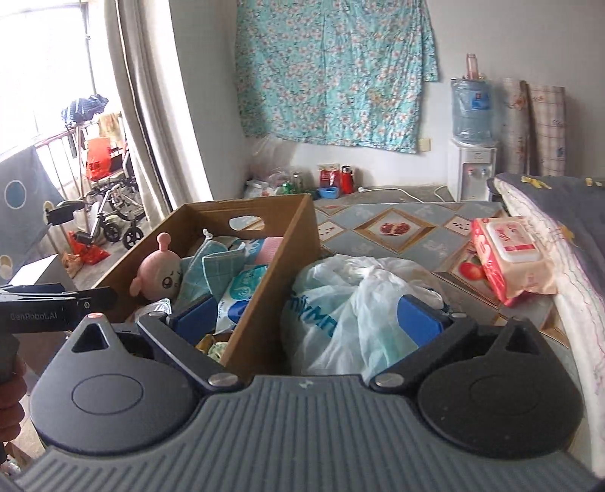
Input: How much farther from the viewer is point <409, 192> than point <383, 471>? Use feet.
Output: 5.9
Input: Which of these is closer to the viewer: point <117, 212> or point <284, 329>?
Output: point <284, 329>
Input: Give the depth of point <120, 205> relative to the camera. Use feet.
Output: 5.7
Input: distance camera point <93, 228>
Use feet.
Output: 4.9
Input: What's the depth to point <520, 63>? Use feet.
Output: 3.9
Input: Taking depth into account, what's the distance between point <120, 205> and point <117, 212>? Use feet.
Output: 0.6
